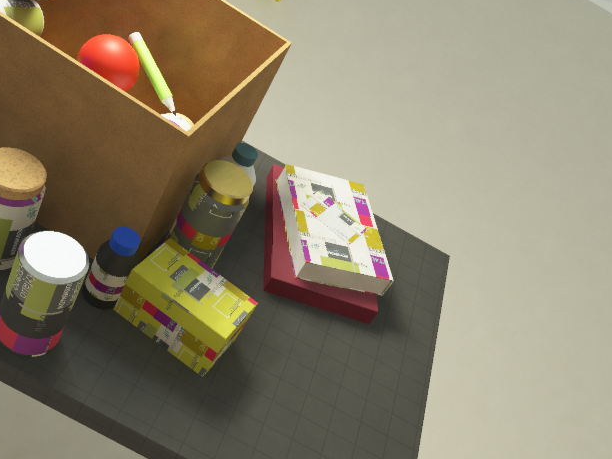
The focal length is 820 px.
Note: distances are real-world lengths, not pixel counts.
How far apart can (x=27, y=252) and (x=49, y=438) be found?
0.818 metres

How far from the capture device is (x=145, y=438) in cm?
81.3

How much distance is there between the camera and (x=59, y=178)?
2.960 ft

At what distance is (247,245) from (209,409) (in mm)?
275

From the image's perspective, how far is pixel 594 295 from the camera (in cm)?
264.9

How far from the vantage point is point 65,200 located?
916mm

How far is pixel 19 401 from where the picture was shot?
1.484 meters

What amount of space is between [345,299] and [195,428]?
28.9 centimetres

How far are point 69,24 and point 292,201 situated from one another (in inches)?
16.02

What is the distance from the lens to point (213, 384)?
89.7 centimetres

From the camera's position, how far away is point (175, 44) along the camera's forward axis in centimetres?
111.0

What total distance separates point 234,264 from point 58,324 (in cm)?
29.7

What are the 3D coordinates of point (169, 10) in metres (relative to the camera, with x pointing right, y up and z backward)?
(-0.182, 0.291, -1.087)

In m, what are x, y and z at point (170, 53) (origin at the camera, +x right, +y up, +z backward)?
(-0.186, 0.241, -1.120)

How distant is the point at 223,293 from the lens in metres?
0.901

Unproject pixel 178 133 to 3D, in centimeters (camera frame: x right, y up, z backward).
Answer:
(-12.8, 9.6, -81.9)

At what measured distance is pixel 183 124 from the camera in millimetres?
1044
